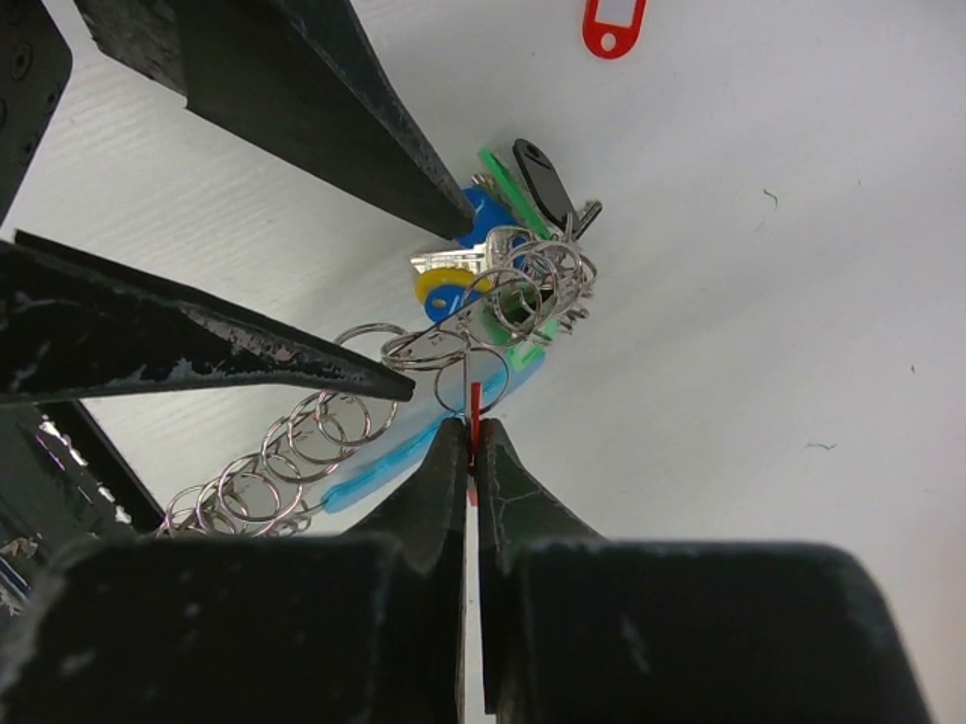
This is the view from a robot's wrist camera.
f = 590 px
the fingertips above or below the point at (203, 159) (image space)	below
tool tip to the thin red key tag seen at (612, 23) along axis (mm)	157
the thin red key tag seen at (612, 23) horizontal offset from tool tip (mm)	51 right
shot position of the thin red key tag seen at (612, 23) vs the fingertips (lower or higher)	higher
